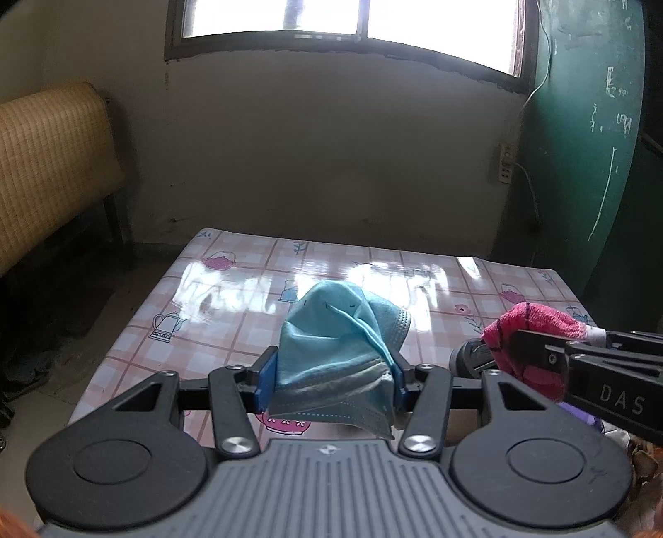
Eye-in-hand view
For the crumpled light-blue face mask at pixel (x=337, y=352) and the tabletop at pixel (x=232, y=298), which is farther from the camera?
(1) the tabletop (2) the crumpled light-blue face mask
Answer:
1
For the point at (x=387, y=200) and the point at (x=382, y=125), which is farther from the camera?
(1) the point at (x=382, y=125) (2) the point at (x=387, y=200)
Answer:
2
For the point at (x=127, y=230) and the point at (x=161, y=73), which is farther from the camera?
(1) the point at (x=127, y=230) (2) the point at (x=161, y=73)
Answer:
1
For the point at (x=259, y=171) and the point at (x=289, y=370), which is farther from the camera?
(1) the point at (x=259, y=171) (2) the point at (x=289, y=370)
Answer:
1
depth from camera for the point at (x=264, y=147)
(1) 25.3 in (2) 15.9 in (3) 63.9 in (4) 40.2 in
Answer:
4
